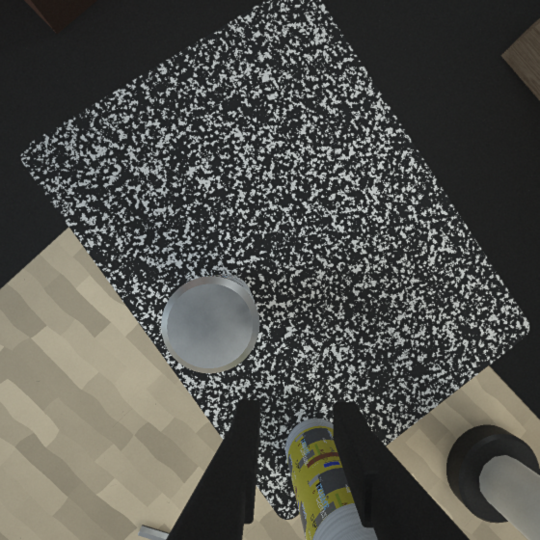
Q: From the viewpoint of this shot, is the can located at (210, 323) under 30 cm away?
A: Yep
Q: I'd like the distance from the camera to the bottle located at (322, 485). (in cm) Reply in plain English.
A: The bottle located at (322, 485) sits about 20.9 cm away.
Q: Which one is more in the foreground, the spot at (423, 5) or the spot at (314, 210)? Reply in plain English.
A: Going with the spot at (314, 210).
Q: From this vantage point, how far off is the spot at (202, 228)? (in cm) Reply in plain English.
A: Looks like 28.7 cm.
